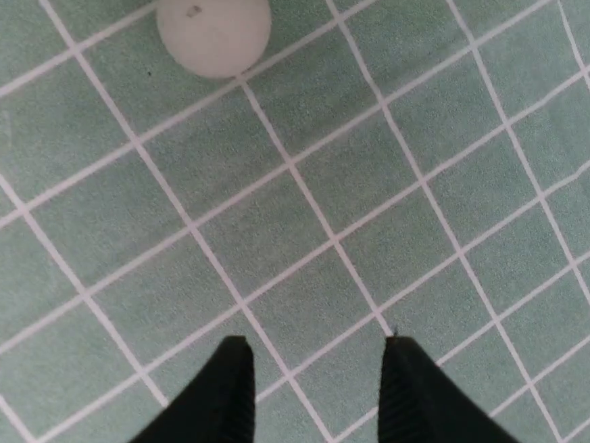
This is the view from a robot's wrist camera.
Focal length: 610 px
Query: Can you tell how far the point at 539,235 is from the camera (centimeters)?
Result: 28.4 centimeters
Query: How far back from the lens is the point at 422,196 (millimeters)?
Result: 266 millimeters
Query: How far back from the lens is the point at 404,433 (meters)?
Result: 0.097 meters
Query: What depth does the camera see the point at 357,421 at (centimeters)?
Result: 27.1 centimeters
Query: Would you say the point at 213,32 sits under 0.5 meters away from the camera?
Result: yes
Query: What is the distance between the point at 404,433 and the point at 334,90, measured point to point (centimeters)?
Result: 17.7 centimeters
